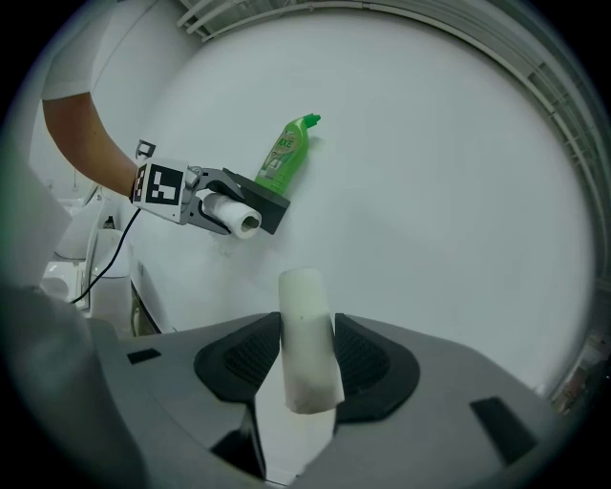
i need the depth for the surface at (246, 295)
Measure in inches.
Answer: Approx. 15.4 in.
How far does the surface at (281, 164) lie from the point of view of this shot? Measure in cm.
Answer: Approx. 29.8 cm.
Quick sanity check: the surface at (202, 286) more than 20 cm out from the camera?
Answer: Yes.
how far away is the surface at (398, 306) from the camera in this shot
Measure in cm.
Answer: Approx. 29.5 cm.
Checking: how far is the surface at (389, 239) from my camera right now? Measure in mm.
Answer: Approx. 301 mm.
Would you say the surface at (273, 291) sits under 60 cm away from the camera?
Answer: Yes.
